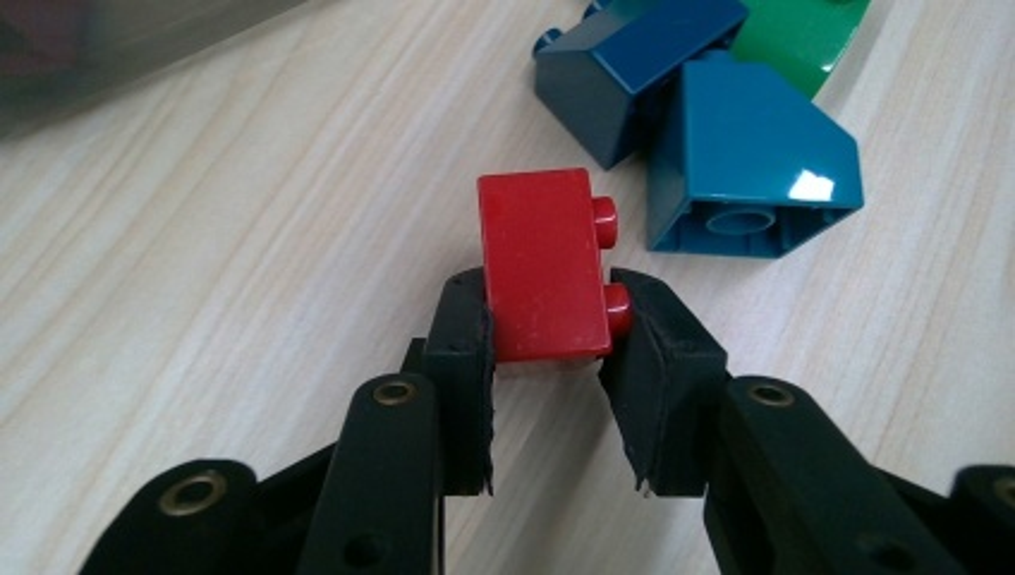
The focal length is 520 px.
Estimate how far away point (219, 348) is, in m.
0.122
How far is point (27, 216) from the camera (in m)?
0.132
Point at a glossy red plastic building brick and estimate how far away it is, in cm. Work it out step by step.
Pixel: (561, 315)
Edges: (547, 173), (562, 357)
Size in the image = √((562 - 547)² + (357 - 173)²) = 185 px
Physical size ≈ 3.1 cm
Distance = focal length · physical size / size in the image = 520 · 3.1 / 185 = 8.7 cm
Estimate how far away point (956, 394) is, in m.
0.115
